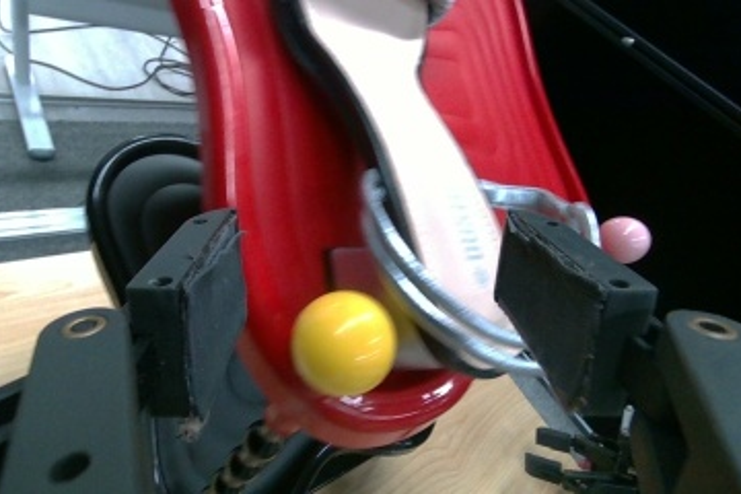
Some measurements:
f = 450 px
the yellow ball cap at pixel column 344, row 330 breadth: 3.0 centimeters.
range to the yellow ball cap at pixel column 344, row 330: 12.7 centimeters.
